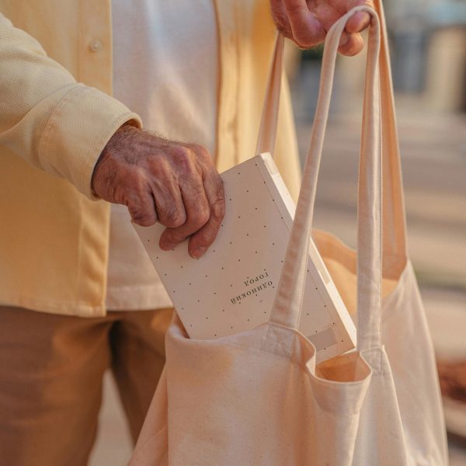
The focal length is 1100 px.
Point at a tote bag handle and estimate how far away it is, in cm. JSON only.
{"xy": [366, 197], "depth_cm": 93.7}
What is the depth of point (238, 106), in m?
1.185
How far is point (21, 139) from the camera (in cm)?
98.6
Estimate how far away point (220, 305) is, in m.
1.004
